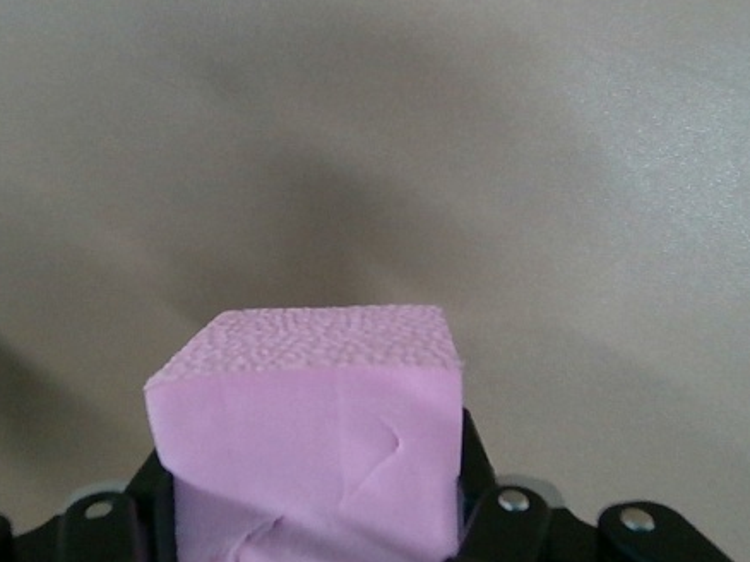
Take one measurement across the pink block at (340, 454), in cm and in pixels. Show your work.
Physical size ≈ 5.7 cm
Edges: (160, 454), (459, 454)
Size in pixels = 459 - 160 = 299 px
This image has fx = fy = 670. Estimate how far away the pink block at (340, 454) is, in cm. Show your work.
Depth = focal length * physical size / size in pixels = 670 * 5.7 / 299 = 12.8 cm
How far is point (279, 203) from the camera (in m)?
0.267
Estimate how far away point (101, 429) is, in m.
0.300
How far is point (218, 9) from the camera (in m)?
0.260
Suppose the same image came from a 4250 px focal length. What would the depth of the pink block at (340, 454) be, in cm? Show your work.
Depth = focal length * physical size / size in pixels = 4250 * 5.7 / 299 = 81.0 cm
